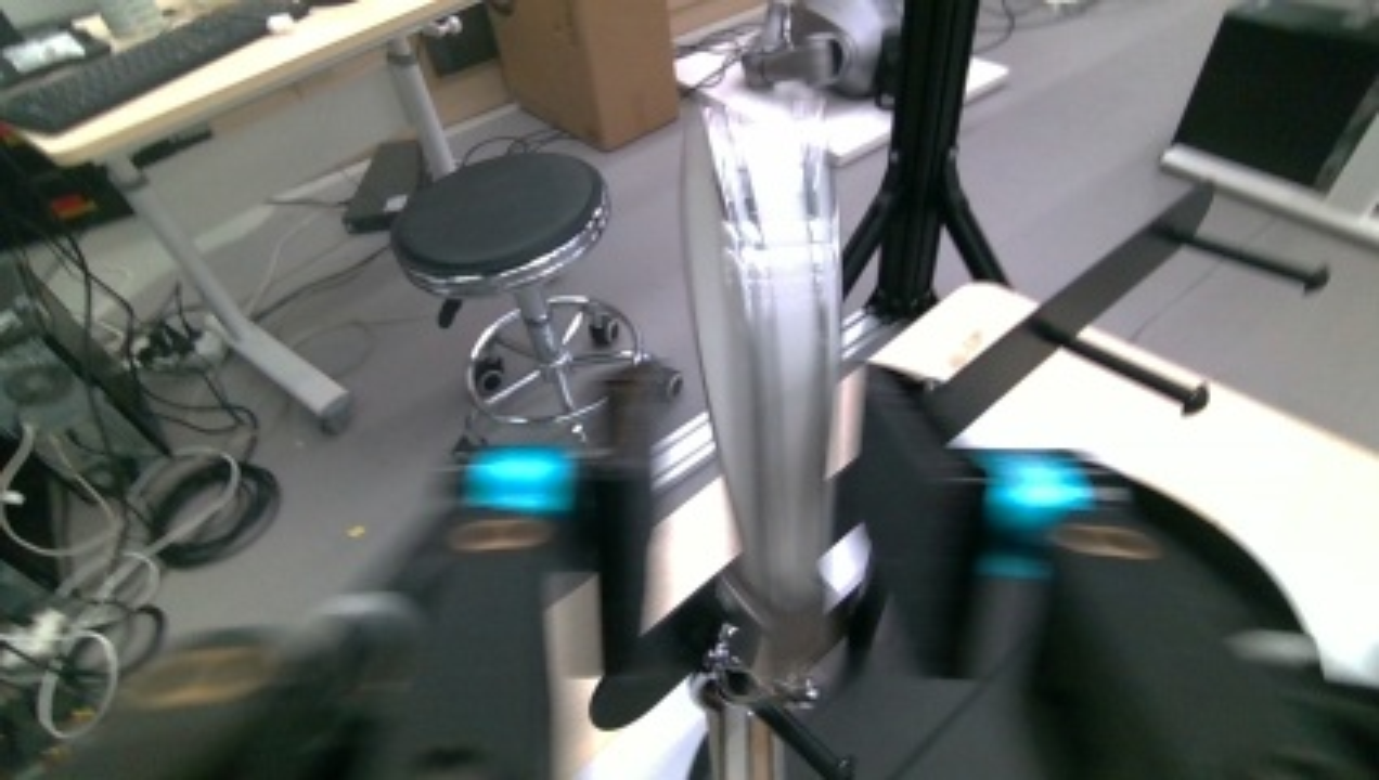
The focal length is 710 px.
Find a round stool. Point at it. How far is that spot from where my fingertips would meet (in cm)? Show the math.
Where the fingertips would meet: at (749, 436), depth ≈ 11.4 cm
Round stool: at (495, 229), depth ≈ 96.9 cm
Ahead = object depth − fingertip depth = 96.9 − 11.4 = 85.5 cm
Right of the fingertips ≈ -27.6 cm
Down from the fingertips ≈ -22.9 cm
Total distance = √(ahead² + right² + down²) = √(85.5² + (-27.6)² + (-22.9)²) = 92.7 cm
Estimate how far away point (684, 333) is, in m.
1.445
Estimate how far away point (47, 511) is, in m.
1.237
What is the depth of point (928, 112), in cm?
104.3
